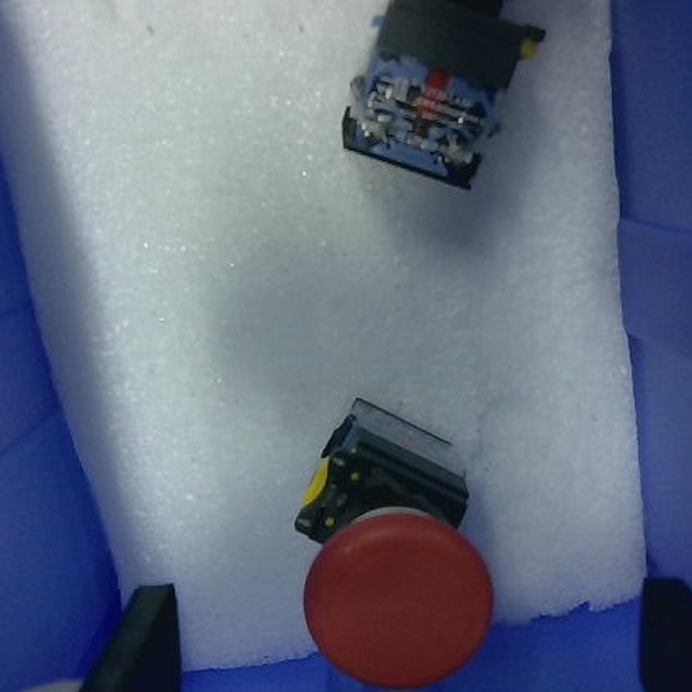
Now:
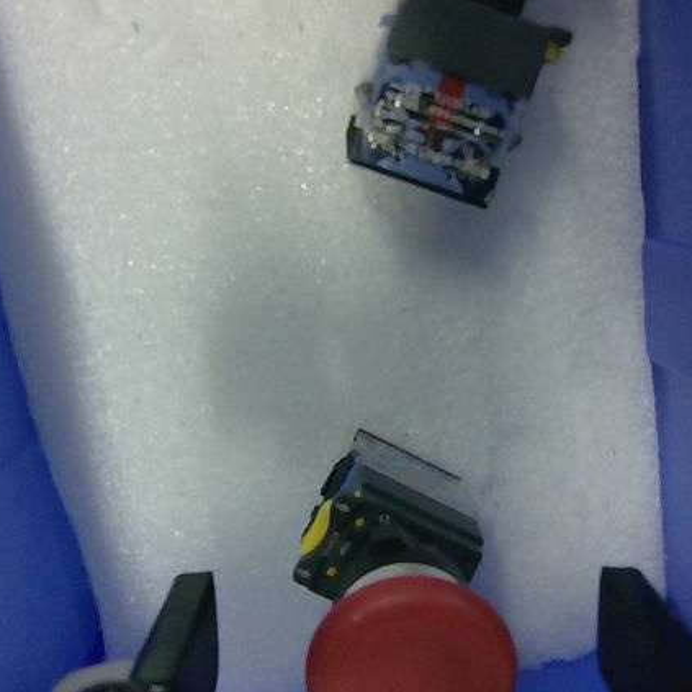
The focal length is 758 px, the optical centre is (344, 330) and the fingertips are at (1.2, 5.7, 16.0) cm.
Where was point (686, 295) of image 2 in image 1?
[657, 269]
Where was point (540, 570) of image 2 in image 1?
[527, 530]
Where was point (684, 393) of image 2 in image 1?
[660, 362]
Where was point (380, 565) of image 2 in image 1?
[371, 509]
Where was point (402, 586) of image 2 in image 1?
[388, 522]
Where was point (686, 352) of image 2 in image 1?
[661, 324]
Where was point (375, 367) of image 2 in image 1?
[371, 340]
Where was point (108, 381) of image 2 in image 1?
[125, 355]
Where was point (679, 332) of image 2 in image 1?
[655, 306]
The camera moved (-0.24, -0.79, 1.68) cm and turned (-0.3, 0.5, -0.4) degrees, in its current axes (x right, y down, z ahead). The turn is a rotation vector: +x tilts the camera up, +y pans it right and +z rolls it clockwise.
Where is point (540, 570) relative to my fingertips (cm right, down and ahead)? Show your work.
Same point in image 1: (527, 530)
Lens distortion: small
Corrected for the turn = (527, 530) rotated by (0.3, -0.5, 0.4) degrees = (518, 527)
Parallax in y = 527 − 570 = -43 px
Pixels from centre = 527 − 330 = 197 px
Depth = (focal length × move down − pixels from centre × move ahead) ÷ parallax = (758 × (-0.79) − 197 × 1.68) ÷ (-43) = (-598.82 − 330.96) ÷ (-43) = -929.78 ÷ (-43) = 21.6 cm
Right of the camera = (x − centre x) × depth ÷ focal length = (540 − 344) × 21.6 ÷ 758 = 5.6 cm
Down from the camera = (y − centre y) × depth ÷ focal length = (570 − 330) × 21.6 ÷ 758 = 6.8 cm
Offset = (right, down, depth) − fingertips = (5.6, 6.8, 21.6) − (1.2, 5.7, 16.0) = (4.4, 1.1, 5.6) cm
Between the fingers? no
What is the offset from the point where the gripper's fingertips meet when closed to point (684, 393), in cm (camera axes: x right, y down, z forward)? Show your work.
Same point in image 1: (660, 362)
Lens distortion: small
Corrected for the turn = (660, 362) rotated by (0.3, -0.5, 0.4) degrees = (652, 360)
Parallax in y = 360 − 393 = -33 px
Pixels from centre = 360 − 330 = 30 px
Depth = (focal length × move down − pixels from centre × move ahead) ÷ parallax = (758 × (-0.79) − 30 × 1.68) ÷ (-33) = (-598.82 − 50.4) ÷ (-33) = -649.22 ÷ (-33) = 19.7 cm
Right of the camera = (x − centre x) × depth ÷ focal length = (684 − 344) × 19.7 ÷ 758 = 8.8 cm
Down from the camera = (y − centre y) × depth ÷ focal length = (393 − 330) × 19.7 ÷ 758 = 1.6 cm
Offset = (right, down, depth) − fingertips = (8.8, 1.6, 19.7) − (1.2, 5.7, 16.0) = (7.6, -4.1, 3.7) cm
Between the fingers? no
